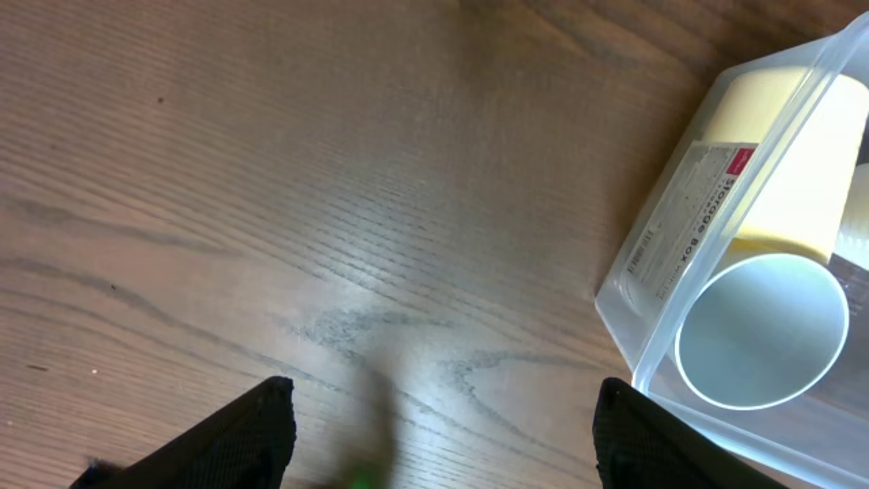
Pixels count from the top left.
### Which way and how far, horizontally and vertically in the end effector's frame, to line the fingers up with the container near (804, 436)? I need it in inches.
Shift 10.3 in right and 7.4 in down.

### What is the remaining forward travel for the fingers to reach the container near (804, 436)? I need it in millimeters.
About 149 mm, forward only.

